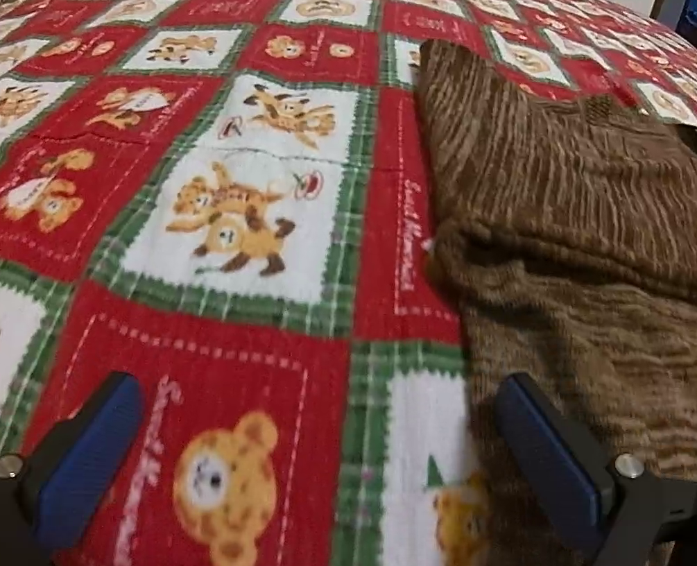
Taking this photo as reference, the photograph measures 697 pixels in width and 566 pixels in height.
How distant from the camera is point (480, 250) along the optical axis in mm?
145

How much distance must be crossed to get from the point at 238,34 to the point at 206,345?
0.856 ft

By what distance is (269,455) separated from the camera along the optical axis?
0.344ft

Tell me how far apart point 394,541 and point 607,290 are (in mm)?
126

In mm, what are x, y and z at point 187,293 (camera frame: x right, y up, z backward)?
(-52, -4, -132)

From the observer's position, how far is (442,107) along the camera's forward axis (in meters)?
0.208

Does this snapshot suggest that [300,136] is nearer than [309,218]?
No

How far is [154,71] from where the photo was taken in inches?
9.07

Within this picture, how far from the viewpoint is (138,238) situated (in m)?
0.142

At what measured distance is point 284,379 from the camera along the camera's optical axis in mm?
119

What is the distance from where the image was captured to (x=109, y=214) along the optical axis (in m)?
0.147

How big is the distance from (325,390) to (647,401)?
0.115m

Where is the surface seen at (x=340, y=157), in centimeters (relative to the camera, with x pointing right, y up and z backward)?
(-0.3, 5.7, -18.6)

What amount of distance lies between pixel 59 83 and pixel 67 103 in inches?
1.55

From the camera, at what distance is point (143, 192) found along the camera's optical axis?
0.157 metres

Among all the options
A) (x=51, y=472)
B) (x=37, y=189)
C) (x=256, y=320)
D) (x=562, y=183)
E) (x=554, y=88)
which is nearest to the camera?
(x=51, y=472)

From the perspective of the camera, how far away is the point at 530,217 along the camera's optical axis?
16.7 cm

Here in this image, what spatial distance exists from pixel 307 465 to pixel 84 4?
1.642 feet

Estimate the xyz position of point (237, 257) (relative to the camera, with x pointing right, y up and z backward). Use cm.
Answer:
(-3.8, 0.9, -14.4)

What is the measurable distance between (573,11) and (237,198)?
743 millimetres

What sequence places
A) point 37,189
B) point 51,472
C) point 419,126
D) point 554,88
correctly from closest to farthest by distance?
1. point 51,472
2. point 37,189
3. point 419,126
4. point 554,88

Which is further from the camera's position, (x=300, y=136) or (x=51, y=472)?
(x=300, y=136)

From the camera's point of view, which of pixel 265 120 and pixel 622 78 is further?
pixel 622 78
